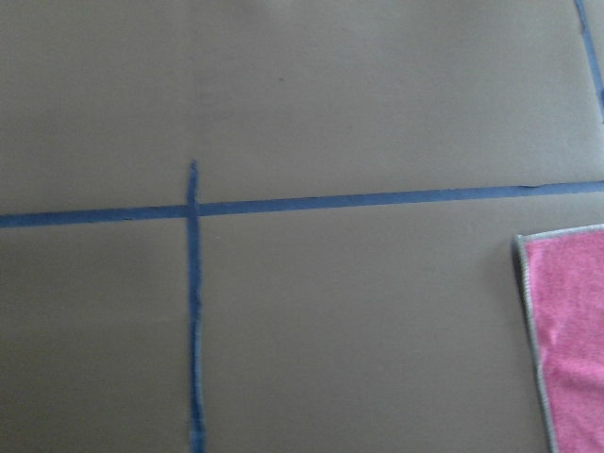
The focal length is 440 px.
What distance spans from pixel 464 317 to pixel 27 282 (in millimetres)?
339

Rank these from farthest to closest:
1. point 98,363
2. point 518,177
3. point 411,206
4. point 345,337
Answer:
point 518,177, point 411,206, point 345,337, point 98,363

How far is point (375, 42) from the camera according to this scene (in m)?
0.40

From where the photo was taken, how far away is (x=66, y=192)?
0.33 metres

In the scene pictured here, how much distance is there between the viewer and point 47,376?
0.30m

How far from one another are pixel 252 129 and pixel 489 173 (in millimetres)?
216

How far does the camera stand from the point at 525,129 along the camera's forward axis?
41.3 cm

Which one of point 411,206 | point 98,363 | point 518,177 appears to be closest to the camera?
point 98,363

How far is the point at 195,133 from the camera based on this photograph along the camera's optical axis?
35.4 centimetres

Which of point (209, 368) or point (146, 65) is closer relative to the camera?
point (209, 368)

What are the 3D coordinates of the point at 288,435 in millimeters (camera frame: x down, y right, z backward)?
(153, -10, -325)

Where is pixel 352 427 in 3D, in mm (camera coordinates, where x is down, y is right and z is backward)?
(151, 38, -335)

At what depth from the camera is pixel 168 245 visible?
0.33m

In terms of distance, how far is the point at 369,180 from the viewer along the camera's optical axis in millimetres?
375

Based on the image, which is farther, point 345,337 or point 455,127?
point 455,127

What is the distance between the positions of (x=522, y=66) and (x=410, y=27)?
0.388 feet

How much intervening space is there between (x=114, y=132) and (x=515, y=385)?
0.39 metres

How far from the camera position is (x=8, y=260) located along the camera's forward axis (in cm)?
31.2

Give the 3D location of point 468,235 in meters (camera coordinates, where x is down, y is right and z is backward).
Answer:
(0.006, 0.145, -0.383)

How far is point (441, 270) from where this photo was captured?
0.37 meters

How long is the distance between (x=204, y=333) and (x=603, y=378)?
0.34m

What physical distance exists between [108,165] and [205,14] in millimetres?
154
